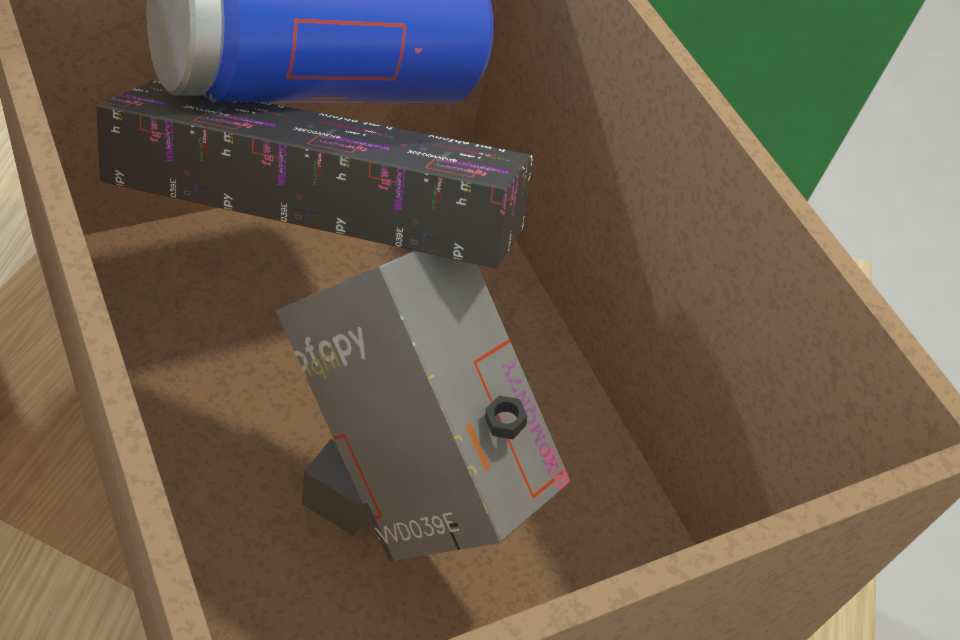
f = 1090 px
From the camera, how far is the nut at 506,407?
Answer: 47.8 cm.
From the camera, how far is the box at 317,171?
Answer: 47.0 cm.
From the camera, how far is the block at 333,490?
Answer: 55.2 cm.
From the camera, how far is the spot at 520,249?
Answer: 72.2 cm.
From the camera, how far is the spot at 249,219?
Answer: 69.8 cm.
